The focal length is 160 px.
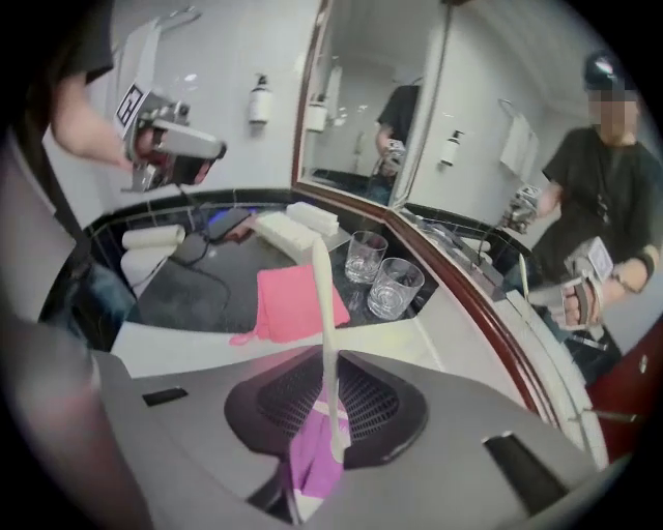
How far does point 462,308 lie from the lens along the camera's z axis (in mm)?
181

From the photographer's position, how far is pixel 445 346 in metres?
0.205

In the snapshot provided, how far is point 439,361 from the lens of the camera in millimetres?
210

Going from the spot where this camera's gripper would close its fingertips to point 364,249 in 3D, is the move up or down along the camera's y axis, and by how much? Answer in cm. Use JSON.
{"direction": "up", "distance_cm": 8.7}

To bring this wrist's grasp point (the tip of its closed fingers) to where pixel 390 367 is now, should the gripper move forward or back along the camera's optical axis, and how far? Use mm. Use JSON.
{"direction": "back", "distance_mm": 31}

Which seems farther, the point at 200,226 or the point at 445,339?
the point at 200,226

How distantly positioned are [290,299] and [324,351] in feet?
0.606

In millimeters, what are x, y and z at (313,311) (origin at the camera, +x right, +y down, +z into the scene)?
(-35, 76, 266)

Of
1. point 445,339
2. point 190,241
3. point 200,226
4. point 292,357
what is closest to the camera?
point 292,357

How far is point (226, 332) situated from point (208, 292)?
0.107 meters

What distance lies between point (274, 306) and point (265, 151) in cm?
54.2

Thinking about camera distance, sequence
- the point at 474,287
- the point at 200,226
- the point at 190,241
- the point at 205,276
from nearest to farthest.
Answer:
the point at 474,287 → the point at 205,276 → the point at 190,241 → the point at 200,226

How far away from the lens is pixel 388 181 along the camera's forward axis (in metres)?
0.362

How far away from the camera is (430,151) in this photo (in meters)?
0.521

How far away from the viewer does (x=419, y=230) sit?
284mm

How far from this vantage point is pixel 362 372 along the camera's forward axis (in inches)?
3.13

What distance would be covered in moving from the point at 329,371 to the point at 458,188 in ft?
3.328

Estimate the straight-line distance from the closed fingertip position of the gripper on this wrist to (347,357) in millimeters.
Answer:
21

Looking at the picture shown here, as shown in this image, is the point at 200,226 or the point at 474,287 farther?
the point at 200,226

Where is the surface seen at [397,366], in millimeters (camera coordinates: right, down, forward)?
(36, 56, 75)

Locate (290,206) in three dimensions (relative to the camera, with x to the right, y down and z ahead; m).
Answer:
(-0.138, -0.199, 0.476)

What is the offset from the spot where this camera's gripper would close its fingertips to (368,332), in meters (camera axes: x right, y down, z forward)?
(0.067, 0.059, 0.147)

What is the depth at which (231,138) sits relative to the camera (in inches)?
15.62

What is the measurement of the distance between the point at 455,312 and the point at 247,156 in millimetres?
730

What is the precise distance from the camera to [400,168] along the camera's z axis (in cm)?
32.0

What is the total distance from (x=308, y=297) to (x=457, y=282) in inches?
9.81
